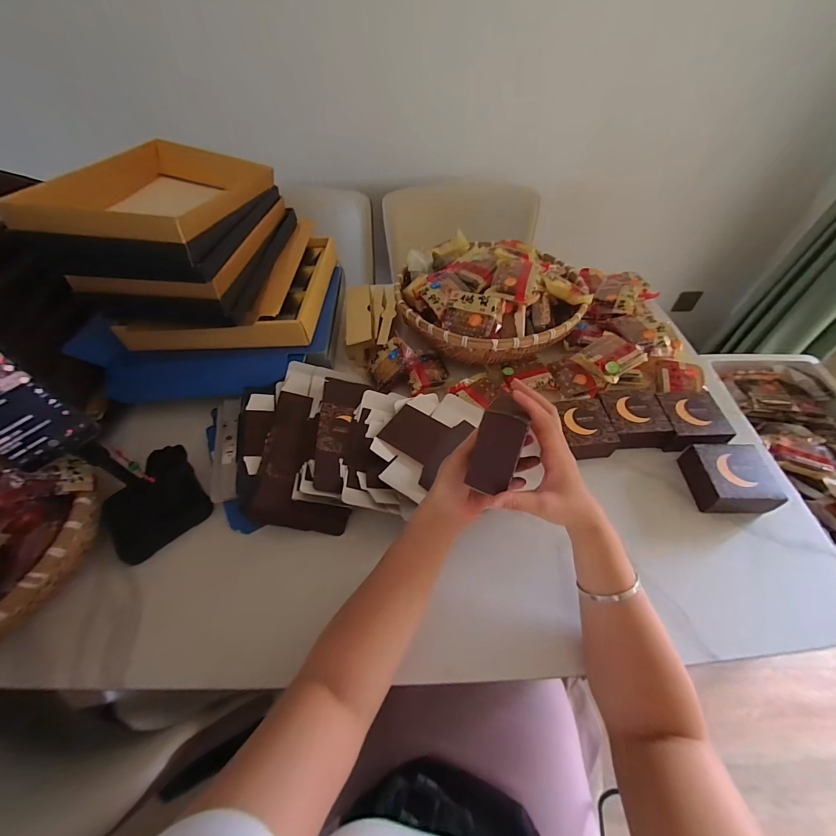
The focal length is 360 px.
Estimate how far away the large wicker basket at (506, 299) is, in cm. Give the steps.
Edge pixels: (396, 282), (590, 304)
True size ≈ 37.8 cm
Size in pixels = √((590 - 396)² + (304 - 282)²) = 195 px
Depth = focal length × true size / size in pixels = 360 × 37.8 / 195 = 69.8 cm
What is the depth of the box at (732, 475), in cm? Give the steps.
Edge pixels: (677, 459), (787, 500)
True size ≈ 16.5 cm
Size in pixels = √((787 - 677)² + (500 - 459)²) = 117 px
Depth = focal length × true size / size in pixels = 360 × 16.5 / 117 = 50.8 cm
